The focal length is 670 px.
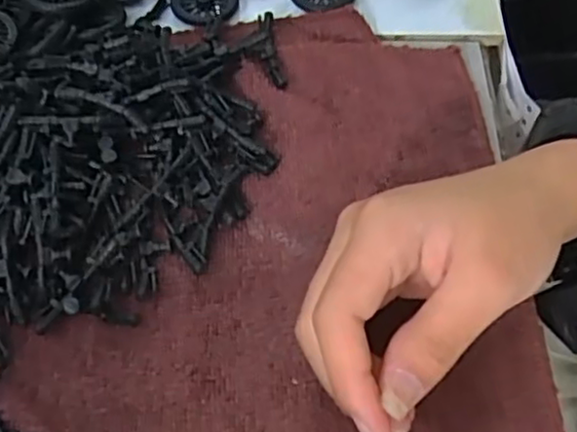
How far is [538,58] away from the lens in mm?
1039

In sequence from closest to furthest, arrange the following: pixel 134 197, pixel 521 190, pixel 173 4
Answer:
pixel 521 190 < pixel 134 197 < pixel 173 4

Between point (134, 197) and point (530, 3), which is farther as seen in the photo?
point (530, 3)

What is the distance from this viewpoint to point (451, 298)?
236 millimetres

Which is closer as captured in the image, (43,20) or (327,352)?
(327,352)

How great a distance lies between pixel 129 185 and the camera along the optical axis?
1.019ft

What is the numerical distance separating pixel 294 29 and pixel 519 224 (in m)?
0.182

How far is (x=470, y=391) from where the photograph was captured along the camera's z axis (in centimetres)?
27.1

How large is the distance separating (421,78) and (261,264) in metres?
0.134

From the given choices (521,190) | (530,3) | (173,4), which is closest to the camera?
(521,190)

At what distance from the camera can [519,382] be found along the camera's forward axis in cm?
27.5

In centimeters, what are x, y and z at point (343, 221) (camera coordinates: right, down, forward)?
(2.1, 0.2, 25.9)

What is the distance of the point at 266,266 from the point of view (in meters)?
0.300

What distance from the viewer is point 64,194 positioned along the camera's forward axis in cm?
29.1

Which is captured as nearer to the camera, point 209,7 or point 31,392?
point 31,392

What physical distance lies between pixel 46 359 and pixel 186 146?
11.4cm

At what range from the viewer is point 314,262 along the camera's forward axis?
30.1 cm

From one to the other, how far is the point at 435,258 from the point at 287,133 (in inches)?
4.75

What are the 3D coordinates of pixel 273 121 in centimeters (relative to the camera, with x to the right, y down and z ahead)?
(-0.8, -4.8, 33.7)

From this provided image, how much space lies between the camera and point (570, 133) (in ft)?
0.962

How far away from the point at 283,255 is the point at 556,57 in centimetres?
88.6

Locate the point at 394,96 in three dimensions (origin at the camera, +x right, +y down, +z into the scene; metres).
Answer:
(0.054, -0.061, 0.345)
